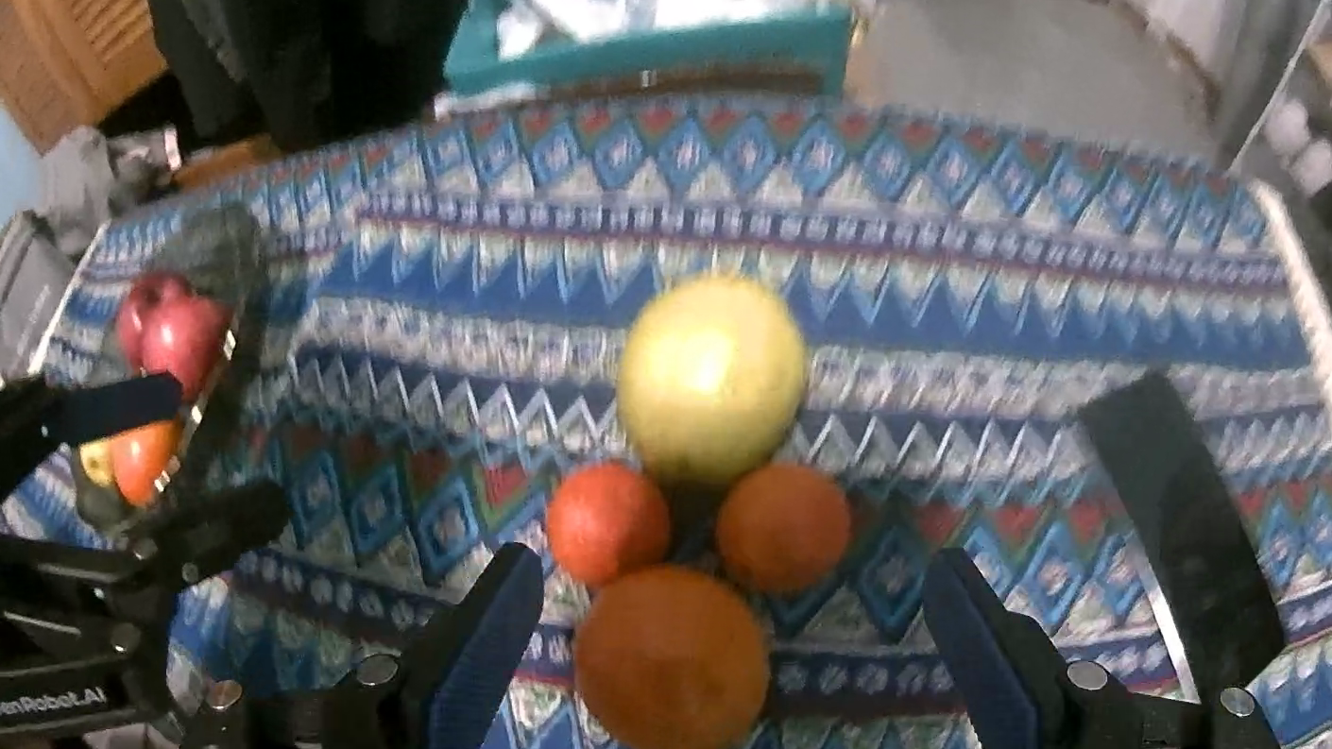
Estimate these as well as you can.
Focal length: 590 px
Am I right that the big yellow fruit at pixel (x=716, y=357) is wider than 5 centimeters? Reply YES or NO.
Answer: YES
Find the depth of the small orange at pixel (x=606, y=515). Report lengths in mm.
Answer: 189 millimeters
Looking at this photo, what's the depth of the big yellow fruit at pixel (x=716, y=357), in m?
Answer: 0.193 meters
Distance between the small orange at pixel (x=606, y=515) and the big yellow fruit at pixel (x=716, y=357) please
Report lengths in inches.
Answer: 2.5 inches
